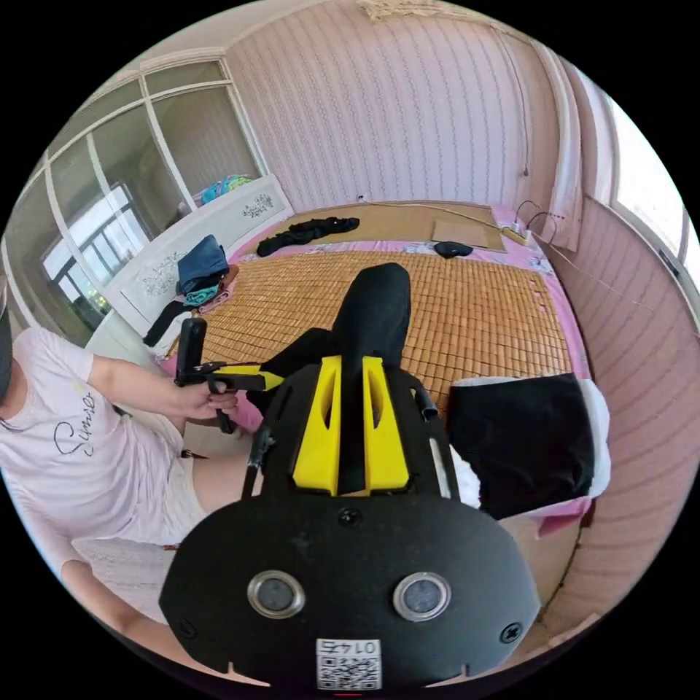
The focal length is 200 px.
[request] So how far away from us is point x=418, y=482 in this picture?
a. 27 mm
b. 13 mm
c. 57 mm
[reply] c
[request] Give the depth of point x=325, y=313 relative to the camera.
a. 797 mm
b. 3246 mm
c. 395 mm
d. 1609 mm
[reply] a
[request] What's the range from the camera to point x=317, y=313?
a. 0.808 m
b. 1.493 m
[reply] a
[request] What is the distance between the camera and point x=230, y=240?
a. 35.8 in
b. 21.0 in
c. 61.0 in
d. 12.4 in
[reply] c
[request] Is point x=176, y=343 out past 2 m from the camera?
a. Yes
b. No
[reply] b
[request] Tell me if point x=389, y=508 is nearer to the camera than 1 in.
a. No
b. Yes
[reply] a
